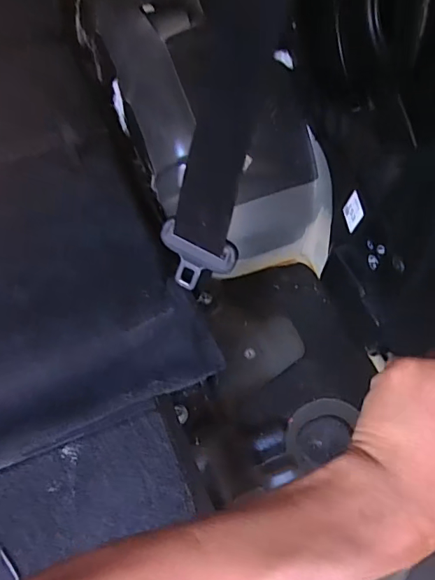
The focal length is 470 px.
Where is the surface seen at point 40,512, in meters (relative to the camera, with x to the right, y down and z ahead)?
(-0.168, 0.211, 0.442)

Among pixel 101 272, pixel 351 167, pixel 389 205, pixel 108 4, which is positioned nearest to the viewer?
pixel 389 205

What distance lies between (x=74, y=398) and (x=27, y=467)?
0.255 feet

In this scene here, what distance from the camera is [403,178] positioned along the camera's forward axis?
1.377ft

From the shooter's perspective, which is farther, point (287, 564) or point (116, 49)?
point (116, 49)

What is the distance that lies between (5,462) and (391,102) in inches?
19.52

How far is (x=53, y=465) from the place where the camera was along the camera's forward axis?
46.0 cm

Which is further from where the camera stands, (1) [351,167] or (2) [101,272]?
(2) [101,272]

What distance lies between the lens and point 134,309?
20.98 inches

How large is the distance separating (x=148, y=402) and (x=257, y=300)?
0.268 metres

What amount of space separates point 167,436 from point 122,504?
0.246 ft

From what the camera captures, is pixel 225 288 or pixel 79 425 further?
pixel 225 288

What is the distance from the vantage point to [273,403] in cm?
61.8

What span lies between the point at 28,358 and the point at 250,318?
312 millimetres

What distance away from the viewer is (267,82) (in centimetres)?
57.6

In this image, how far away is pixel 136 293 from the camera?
542mm

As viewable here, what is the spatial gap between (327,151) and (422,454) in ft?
1.278

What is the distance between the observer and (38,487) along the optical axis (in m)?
0.451

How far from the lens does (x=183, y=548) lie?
0.656 feet

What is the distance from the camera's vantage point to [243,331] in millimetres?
671

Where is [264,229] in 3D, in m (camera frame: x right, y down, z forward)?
(0.071, -0.091, 0.700)

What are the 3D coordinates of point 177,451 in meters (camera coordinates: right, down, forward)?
(-0.040, 0.164, 0.474)

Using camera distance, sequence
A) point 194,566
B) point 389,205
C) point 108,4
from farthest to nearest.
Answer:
point 108,4
point 389,205
point 194,566
